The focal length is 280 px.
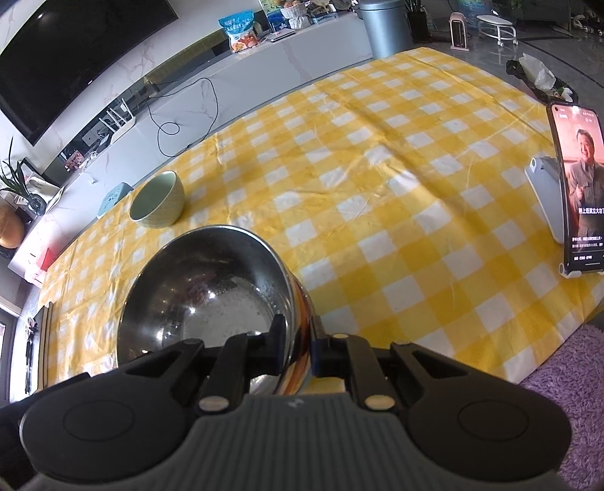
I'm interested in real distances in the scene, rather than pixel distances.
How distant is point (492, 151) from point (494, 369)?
26.1 centimetres

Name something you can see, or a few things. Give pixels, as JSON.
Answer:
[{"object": "pale green bowl", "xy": [158, 206]}, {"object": "purple rug", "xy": [566, 377]}, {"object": "white stand", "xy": [549, 200]}]

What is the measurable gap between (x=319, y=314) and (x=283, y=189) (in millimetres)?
178

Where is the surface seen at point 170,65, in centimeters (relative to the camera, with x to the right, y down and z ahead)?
(-76.7, -113.7, 129.7)

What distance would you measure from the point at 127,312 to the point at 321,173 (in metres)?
0.28

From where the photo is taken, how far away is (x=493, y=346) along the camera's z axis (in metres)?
0.18

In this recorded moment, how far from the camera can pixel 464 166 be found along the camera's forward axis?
28.1cm

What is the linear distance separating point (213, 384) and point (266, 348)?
3.2 cm

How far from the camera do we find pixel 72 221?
4.852 ft

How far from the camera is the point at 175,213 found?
1.288 ft

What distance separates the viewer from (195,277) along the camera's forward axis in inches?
7.09

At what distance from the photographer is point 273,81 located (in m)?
1.36

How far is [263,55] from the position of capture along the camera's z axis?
122.6 centimetres

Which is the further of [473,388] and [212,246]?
[212,246]

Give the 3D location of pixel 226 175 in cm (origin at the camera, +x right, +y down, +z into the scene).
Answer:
(-11.4, -12.7, 43.0)

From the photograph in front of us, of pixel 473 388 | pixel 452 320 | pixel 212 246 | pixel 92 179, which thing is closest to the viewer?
pixel 473 388

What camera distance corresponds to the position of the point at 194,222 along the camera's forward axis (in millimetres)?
395

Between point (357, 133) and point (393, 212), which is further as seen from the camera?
point (357, 133)
